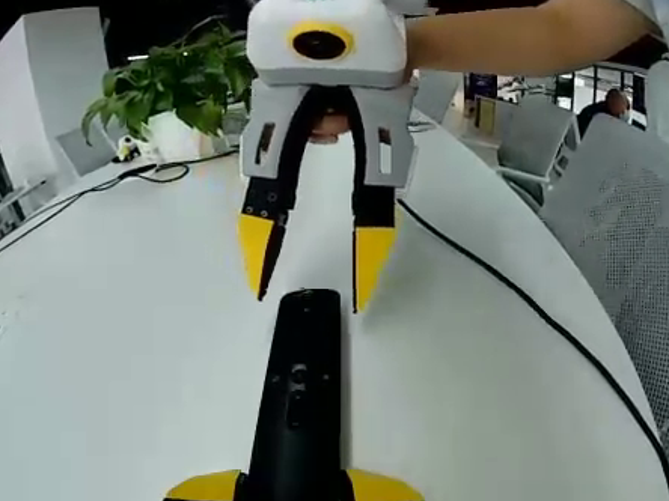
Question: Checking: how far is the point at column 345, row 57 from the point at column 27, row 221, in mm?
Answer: Just about 895 millimetres.

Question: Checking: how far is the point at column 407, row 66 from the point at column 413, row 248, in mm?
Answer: Just about 148 millimetres.

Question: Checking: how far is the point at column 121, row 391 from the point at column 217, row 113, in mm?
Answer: Just about 552 millimetres.

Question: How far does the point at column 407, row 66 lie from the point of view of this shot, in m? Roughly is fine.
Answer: The point at column 407, row 66 sits about 0.15 metres away.

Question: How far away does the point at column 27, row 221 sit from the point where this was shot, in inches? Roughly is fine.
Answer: The point at column 27, row 221 sits about 21 inches away.

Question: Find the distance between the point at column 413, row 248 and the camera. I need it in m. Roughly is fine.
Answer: I'd estimate 0.26 metres.

